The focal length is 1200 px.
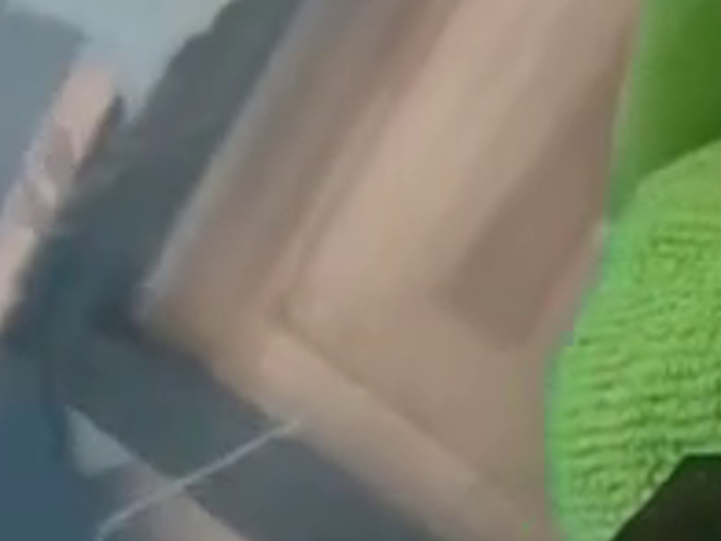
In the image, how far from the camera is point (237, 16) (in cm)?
31.5

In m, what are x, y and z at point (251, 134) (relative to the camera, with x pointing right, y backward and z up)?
(-0.025, -0.315, 0.034)

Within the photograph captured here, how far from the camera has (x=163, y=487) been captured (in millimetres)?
328

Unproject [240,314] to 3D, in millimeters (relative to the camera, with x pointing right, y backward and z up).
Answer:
(-28, -318, -11)

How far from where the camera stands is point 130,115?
1.081 ft

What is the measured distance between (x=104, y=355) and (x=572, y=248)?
0.425 ft

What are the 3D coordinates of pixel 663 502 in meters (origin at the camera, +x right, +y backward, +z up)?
(0.023, -0.088, -0.018)

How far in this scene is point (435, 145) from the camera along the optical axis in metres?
0.29

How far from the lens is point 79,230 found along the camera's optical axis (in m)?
0.34

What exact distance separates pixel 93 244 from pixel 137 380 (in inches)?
1.47

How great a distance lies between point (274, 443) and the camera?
31.5 cm

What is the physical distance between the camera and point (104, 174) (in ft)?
1.09

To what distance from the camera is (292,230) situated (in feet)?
1.02

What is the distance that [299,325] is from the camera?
0.31 meters
